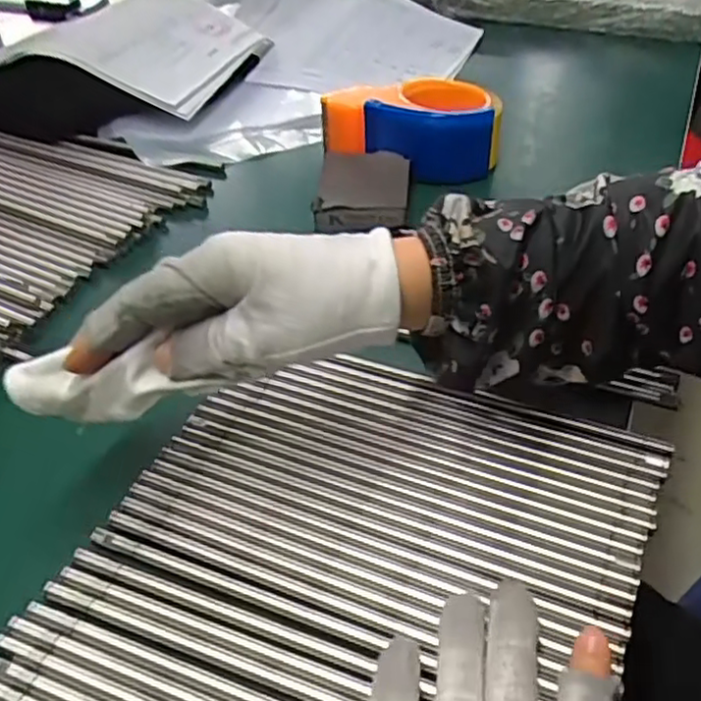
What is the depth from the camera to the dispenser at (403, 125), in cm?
56.7
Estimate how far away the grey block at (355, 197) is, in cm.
53.1
